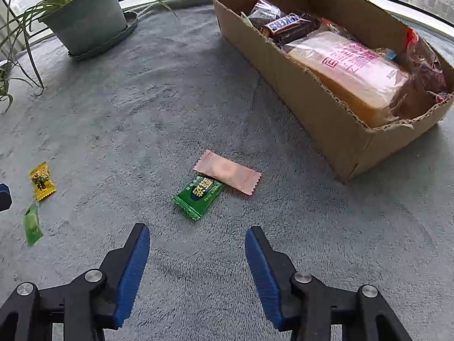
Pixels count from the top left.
**Question:** How broad is the green candy located at x=200, y=193?
**Answer:** 3.1 centimeters

**Question:** What's the length of the vector from the pink sachet located at x=213, y=165 to the cardboard box located at x=352, y=146?
**Answer:** 10.3 centimeters

**Question:** If you measured from the camera, would the green candy located at x=200, y=193 or the cardboard box located at x=352, y=146 be closer?
**Answer:** The cardboard box

